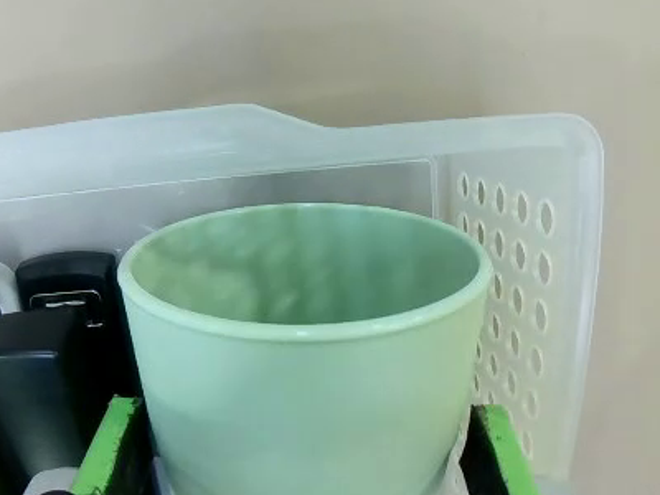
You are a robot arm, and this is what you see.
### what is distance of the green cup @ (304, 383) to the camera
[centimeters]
9.1 cm

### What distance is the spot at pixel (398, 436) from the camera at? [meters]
0.101 m

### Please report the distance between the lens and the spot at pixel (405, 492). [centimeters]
11.0 cm

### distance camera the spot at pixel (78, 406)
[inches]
5.1 in

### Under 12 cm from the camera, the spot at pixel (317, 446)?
yep

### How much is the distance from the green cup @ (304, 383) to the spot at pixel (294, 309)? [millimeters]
46 mm

